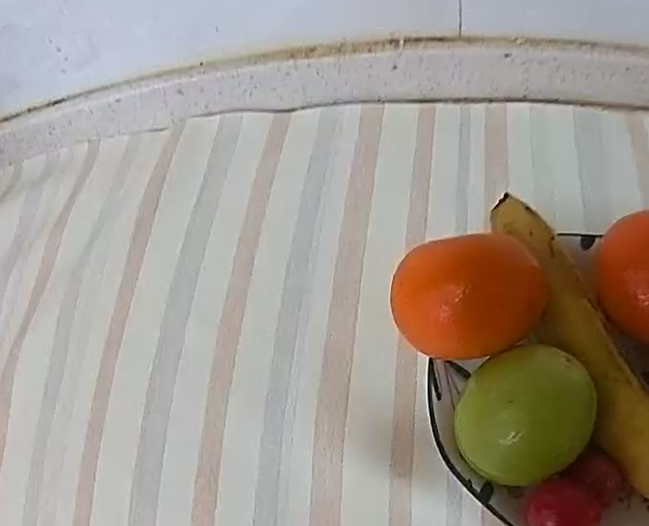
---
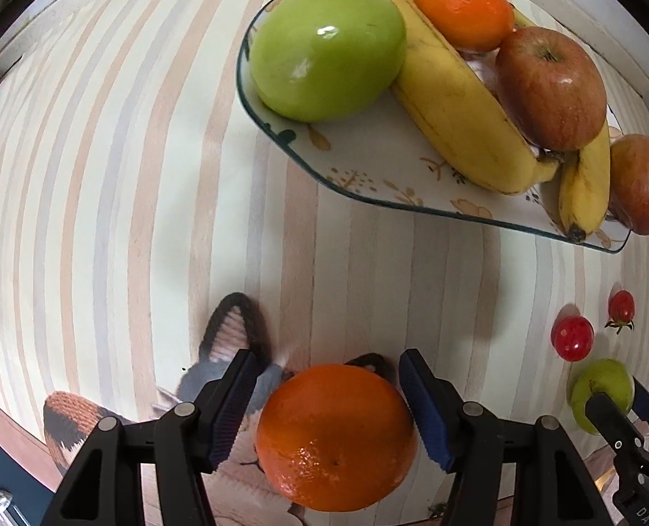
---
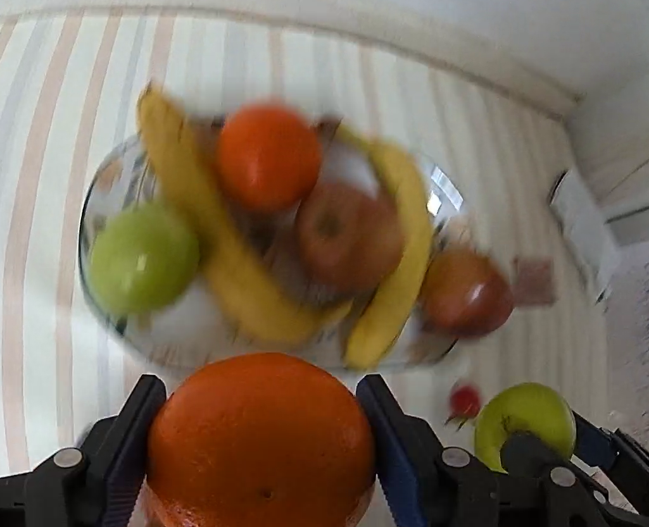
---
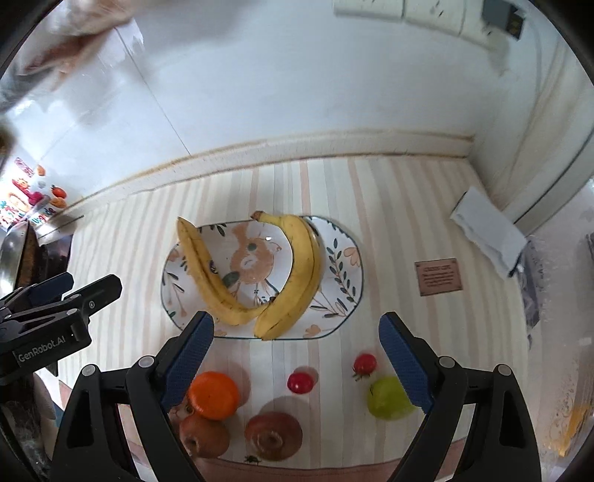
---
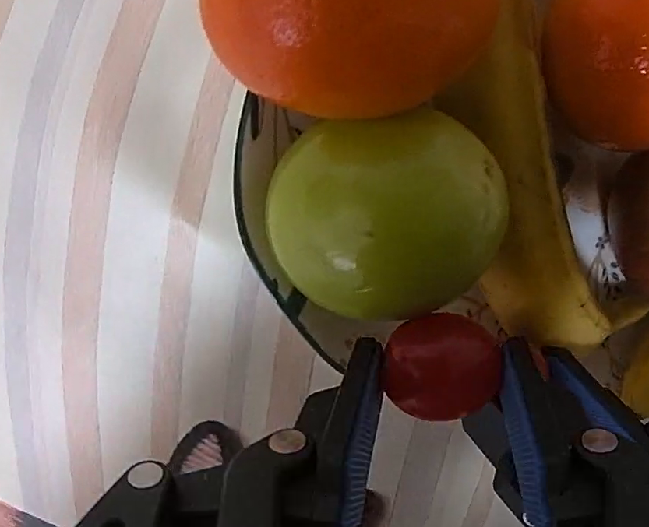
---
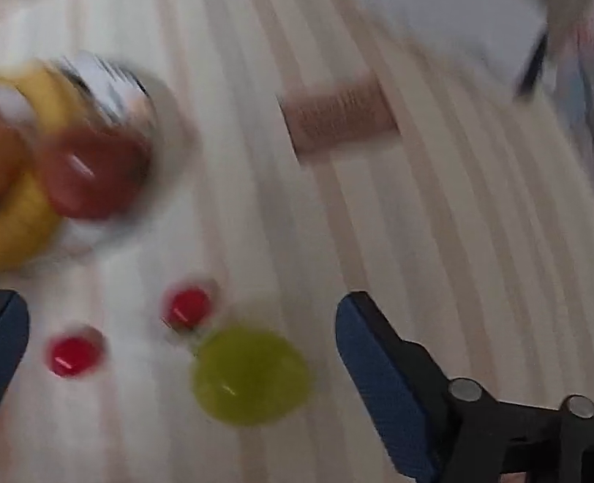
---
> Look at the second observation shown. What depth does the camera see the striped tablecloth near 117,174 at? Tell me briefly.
About 12.0 cm.
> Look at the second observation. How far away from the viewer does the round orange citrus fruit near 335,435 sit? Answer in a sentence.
The depth is 7.5 cm.
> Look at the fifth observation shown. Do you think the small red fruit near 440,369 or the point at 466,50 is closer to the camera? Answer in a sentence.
The point at 466,50 is closest.
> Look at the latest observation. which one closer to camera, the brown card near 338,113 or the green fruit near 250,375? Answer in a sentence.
That would be the green fruit.
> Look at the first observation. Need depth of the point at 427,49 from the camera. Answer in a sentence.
It's roughly 36.2 cm from the lens.
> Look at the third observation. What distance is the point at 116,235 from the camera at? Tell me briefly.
Approximately 16.1 cm.
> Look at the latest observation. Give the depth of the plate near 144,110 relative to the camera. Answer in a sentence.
That's 27.5 cm.
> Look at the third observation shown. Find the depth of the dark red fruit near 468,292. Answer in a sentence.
The camera is 22.3 cm from the dark red fruit near 468,292.
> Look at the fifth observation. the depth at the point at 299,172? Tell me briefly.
Roughly 10.5 cm.
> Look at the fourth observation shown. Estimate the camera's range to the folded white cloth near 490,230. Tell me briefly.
Looks like 26.9 cm.
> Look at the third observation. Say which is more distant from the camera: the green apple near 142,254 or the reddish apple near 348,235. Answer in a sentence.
It's the reddish apple.
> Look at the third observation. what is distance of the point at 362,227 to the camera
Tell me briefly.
About 19.9 cm from the camera.
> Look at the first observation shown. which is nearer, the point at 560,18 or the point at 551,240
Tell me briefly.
the point at 551,240
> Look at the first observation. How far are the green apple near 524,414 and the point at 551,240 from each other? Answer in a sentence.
I'd say 8.7 cm.
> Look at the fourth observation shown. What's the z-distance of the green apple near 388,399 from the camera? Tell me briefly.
Around 19.2 cm.
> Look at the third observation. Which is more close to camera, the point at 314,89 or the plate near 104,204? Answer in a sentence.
The plate near 104,204 is the nearer one.
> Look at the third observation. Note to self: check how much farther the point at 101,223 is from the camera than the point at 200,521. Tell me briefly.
Roughly 11.9 cm farther from the camera.
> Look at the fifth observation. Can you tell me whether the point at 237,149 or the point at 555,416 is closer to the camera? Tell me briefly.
Going with the point at 555,416.
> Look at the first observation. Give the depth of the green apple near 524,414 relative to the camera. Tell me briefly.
Estimated at 20.4 cm.
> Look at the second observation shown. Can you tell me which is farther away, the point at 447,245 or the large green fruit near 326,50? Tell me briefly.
The point at 447,245, by depth.
